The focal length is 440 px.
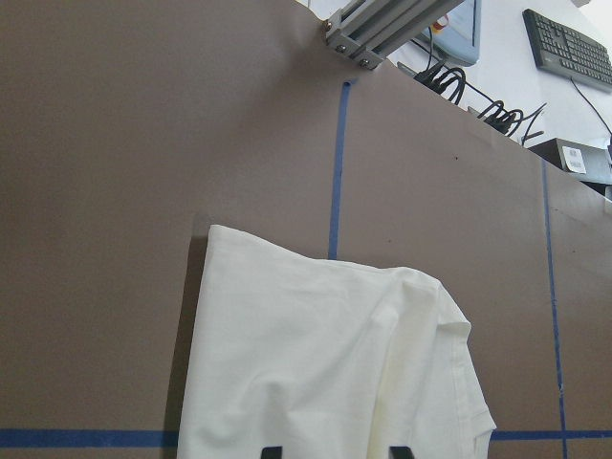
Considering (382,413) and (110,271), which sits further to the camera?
(382,413)

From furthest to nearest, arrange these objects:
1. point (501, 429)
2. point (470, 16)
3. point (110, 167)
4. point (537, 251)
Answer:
1. point (470, 16)
2. point (537, 251)
3. point (501, 429)
4. point (110, 167)

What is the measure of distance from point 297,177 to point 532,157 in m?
0.453

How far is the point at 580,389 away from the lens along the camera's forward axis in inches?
24.43

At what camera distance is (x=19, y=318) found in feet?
0.853

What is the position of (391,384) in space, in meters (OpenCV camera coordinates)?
(0.078, 0.141, 0.410)

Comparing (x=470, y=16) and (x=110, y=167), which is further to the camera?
(x=470, y=16)

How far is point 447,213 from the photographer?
52.5 cm

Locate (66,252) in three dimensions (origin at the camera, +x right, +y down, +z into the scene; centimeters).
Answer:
(-15.2, 1.3, 28.2)

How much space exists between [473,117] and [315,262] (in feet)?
1.162

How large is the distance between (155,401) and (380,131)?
34.4cm

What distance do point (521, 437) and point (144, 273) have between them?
18.45 inches

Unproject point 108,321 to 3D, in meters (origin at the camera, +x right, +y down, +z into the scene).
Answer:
(-0.128, 0.058, 0.288)

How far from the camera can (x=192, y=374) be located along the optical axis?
0.310 meters

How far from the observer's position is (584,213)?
751mm

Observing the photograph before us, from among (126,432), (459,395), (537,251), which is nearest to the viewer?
(126,432)

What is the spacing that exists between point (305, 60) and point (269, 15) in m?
0.053

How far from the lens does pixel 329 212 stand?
0.418 m

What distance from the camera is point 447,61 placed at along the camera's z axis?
0.772m

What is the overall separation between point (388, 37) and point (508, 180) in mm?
296

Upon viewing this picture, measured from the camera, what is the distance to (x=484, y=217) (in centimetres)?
57.0

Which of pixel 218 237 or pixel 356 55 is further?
pixel 356 55

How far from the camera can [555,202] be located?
27.31 inches
